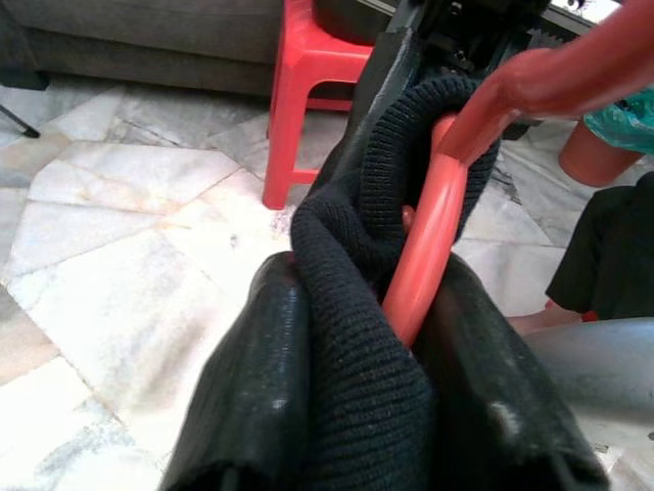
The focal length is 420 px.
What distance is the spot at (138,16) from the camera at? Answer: 95.5 cm.
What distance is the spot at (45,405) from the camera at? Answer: 70.8 cm.
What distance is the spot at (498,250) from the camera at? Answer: 113.3 cm.
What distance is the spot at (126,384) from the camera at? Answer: 75.1 cm.
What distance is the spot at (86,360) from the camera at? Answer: 76.2 cm.
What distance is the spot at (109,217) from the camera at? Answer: 94.4 cm.
